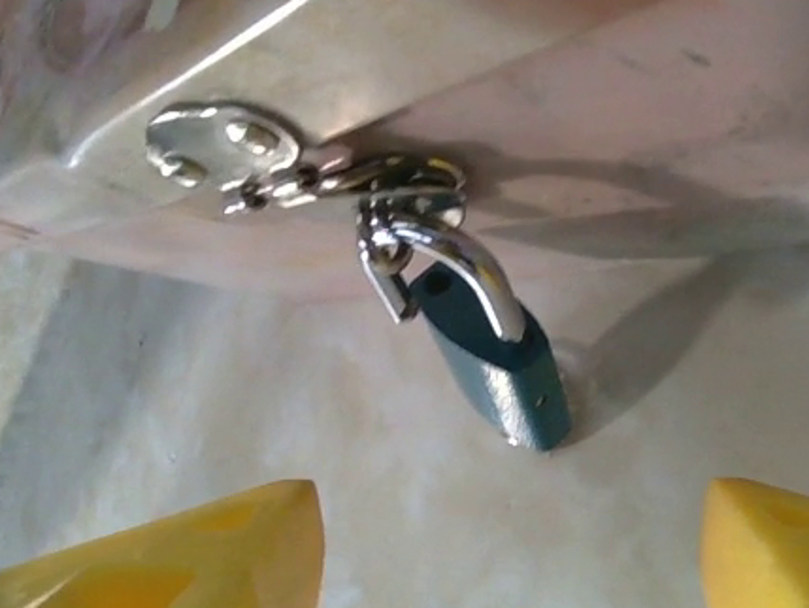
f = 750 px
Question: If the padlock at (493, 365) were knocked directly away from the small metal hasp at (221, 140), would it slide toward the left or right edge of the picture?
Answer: right

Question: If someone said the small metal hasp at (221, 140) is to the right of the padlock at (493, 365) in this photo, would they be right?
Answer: no

